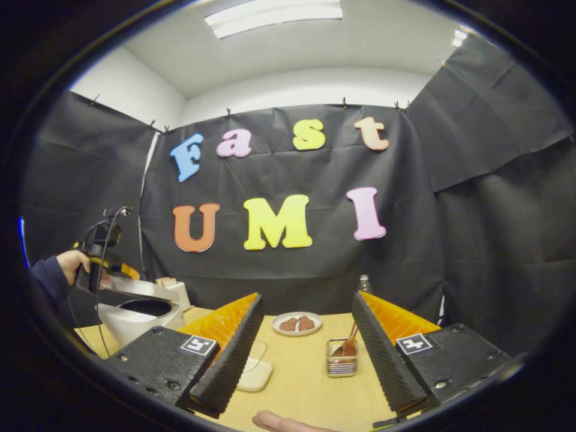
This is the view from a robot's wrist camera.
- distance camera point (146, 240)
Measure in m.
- about 0.883 metres
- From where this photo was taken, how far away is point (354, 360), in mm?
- about 290 millimetres
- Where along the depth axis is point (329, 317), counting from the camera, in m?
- about 0.725 metres
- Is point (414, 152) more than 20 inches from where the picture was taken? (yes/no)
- yes
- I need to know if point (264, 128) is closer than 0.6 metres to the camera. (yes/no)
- no
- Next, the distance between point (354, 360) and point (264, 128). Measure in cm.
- about 138.2 centimetres
